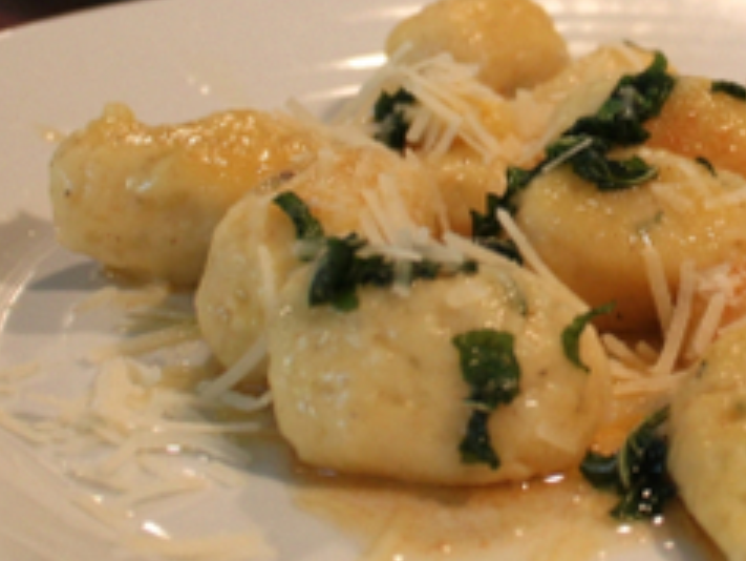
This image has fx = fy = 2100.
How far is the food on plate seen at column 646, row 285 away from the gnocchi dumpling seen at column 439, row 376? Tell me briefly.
Best guess: 4.8cm.
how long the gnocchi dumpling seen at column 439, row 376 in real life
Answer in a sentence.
My estimate is 4.4cm.
